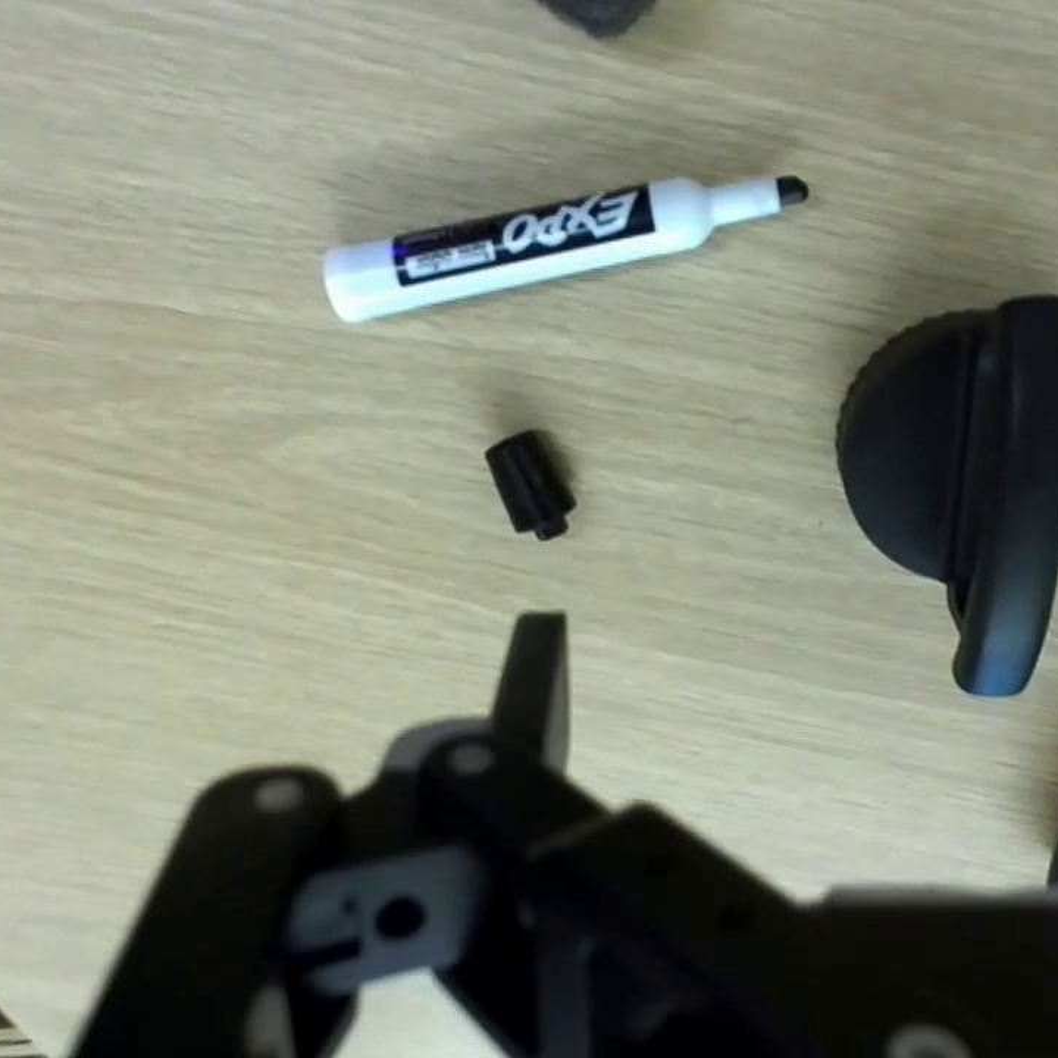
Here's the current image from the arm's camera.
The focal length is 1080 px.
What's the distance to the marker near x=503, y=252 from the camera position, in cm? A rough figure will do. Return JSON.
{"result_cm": 25}
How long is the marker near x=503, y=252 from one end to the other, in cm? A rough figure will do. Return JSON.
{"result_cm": 12}
